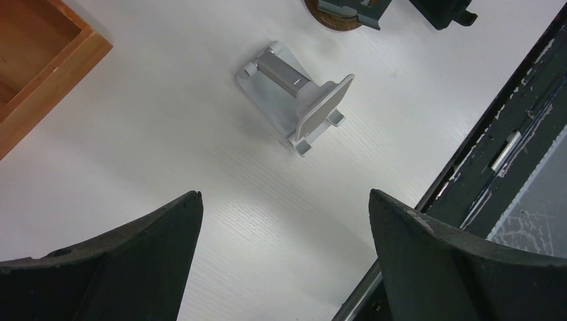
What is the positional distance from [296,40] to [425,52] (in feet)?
0.56

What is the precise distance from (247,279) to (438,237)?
29.0cm

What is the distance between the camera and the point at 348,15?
0.988 feet

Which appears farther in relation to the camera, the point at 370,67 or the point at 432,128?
the point at 432,128

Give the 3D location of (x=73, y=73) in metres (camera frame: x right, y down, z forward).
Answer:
(-0.185, -0.076, 0.247)

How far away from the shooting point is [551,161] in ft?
1.45

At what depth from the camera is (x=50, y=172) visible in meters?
0.27

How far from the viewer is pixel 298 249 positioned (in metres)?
0.35

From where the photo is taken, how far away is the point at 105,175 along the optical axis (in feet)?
0.93

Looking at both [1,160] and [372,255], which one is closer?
[1,160]

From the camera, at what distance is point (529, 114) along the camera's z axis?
41.9 cm

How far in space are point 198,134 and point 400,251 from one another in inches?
9.63

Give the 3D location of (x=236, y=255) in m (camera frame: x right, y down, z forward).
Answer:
(-0.059, 0.107, 0.328)

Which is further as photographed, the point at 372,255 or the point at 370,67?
the point at 372,255

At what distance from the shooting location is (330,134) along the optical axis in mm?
341

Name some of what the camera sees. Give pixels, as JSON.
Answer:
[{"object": "silver stand", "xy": [294, 101]}]

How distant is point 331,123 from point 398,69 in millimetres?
117

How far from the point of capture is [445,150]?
0.39 metres
